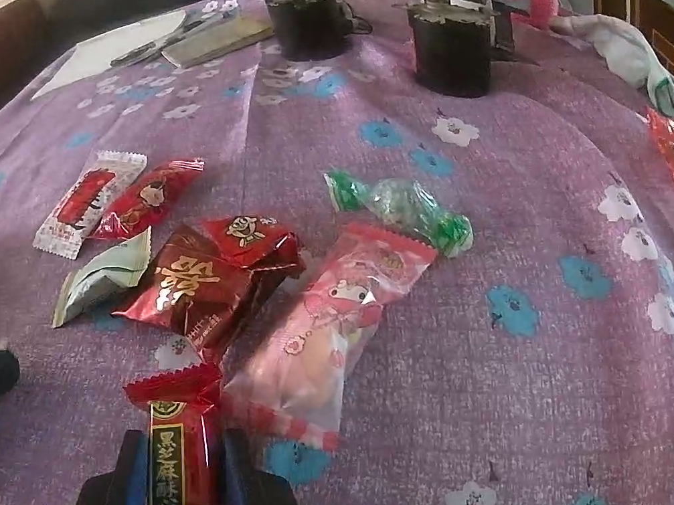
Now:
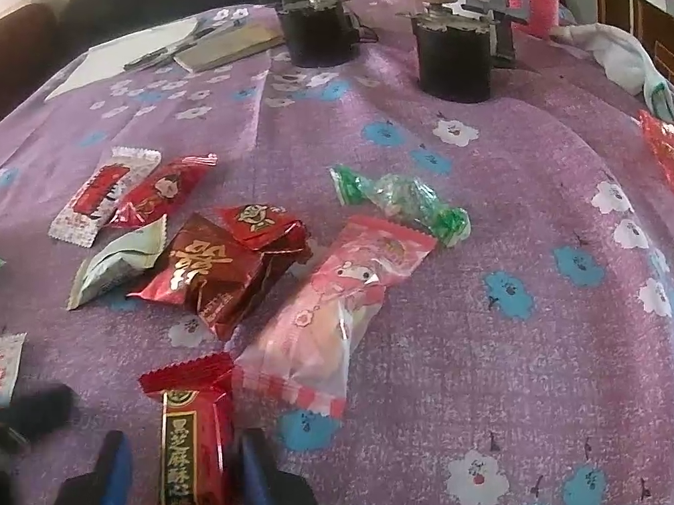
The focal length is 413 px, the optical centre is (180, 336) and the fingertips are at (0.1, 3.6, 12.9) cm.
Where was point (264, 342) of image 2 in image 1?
[253, 370]
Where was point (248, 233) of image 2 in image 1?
[237, 248]
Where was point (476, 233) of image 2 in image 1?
[478, 242]
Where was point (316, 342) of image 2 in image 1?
[308, 373]
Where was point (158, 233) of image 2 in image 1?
[144, 247]
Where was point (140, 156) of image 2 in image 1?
[126, 160]
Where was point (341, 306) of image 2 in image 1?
[335, 331]
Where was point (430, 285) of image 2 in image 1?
[429, 300]
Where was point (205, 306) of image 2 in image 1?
[192, 328]
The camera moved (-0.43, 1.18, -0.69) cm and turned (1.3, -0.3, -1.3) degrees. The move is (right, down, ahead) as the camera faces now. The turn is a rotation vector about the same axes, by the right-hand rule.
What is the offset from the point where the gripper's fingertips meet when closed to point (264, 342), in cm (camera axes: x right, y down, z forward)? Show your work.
Match in image 1: (253, 370)
Lens distortion: small
With the camera's turn undone = (253, 370) rotated by (-1.3, 0.3, 1.3) degrees = (254, 381)
Disparity in y = 381 - 342 = 39 px
Pixels from centre = 381 - 336 = 45 px
Depth = (focal length * move down - pixels from centre * move ahead) / disparity = (413 * 1.18 - 45 * (-0.69)) / 39 = (487.34 - (-31.05)) / 39 = 518.39 / 39 = 13.3 cm
Right of the camera = (x - centre x) * depth / focal length = (264 - 180) * 13.3 / 413 = 2.7 cm
Down from the camera = (y - centre y) * depth / focal length = (342 - 336) * 13.3 / 413 = 0.2 cm
From the fingertips = (right, down, depth) - fingertips = (2.7, 0.2, 13.3) - (0.1, 3.6, 12.9) = (2.6, -3.4, 0.4) cm
Between the fingers? no
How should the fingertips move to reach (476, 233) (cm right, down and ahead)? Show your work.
Match in image 1: (478, 242)
Lens distortion: too large to triangulate
Estimated depth ~ 13.8 cm
Right of the camera ~ 12.5 cm
Down from the camera ~ -4.4 cm
From the fingertips = (right, down, depth) - fingertips = (12.5, -4.4, 13.8) - (0.1, 3.6, 12.9) = (12.4, -8.0, 0.9) cm
Between the fingers? no
